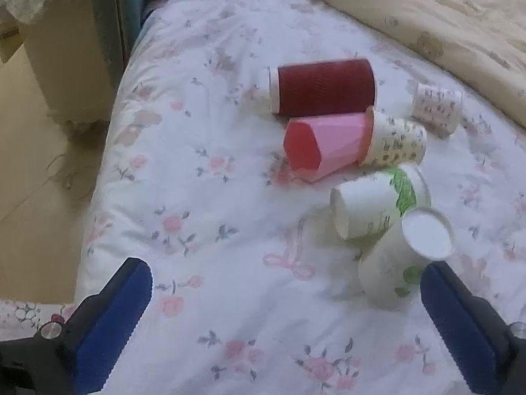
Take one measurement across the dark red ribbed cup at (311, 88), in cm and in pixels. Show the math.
Real size ≈ 12.8 cm
Edges: (270, 92), (375, 84)
Size in pixels = sqrt((375 - 270)^2 + (92 - 84)^2) = 105 px
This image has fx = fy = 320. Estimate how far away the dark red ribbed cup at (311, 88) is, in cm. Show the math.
Distance = focal length * real size / size in pixels = 320 * 12.8 / 105 = 39.0 cm
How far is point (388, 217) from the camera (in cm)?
27.6
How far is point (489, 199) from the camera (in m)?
0.366
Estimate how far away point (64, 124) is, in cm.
91.7
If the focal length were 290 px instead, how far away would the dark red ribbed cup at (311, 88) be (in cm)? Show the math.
Distance = focal length * real size / size in pixels = 290 * 12.8 / 105 = 35.4 cm
